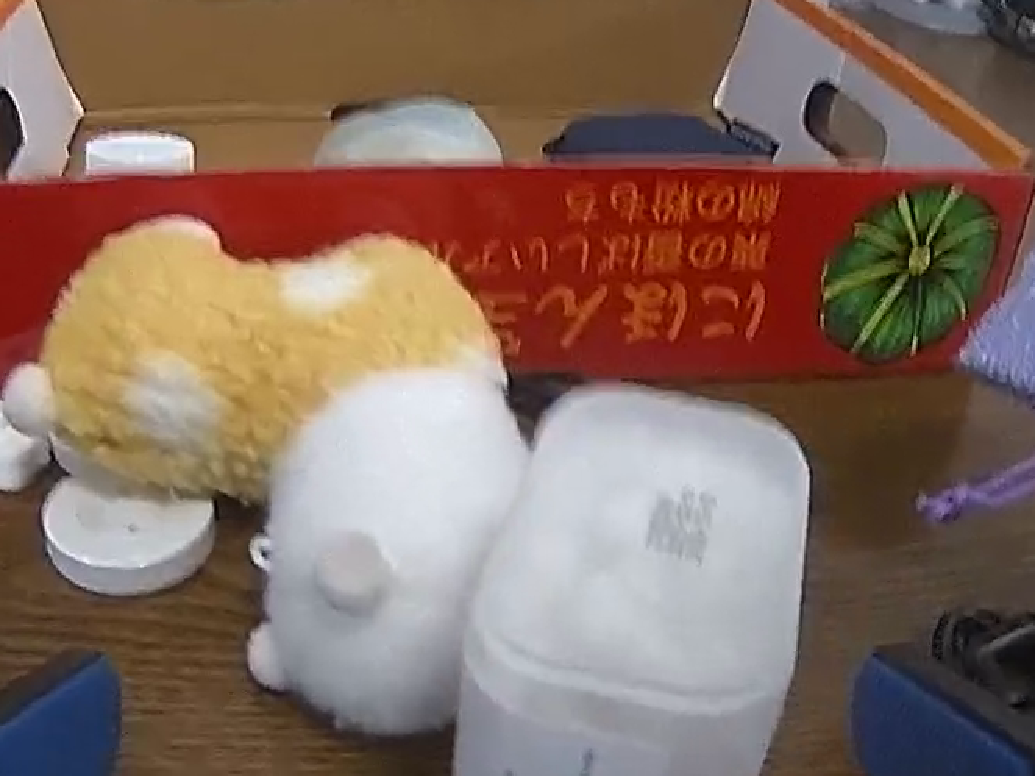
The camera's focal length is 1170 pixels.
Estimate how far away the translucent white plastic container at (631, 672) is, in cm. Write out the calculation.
Physical size: about 3.9 cm
Edge pixels: (461, 669), (782, 712)
Size in the image = sqrt((782 - 461)^2 + (712 - 669)^2) = 324 px
Distance from the camera = focal length * physical size / size in the image = 1170 * 3.9 / 324 = 14.1 cm
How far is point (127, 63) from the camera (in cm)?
47.1
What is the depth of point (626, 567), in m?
0.149
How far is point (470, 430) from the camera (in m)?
0.232
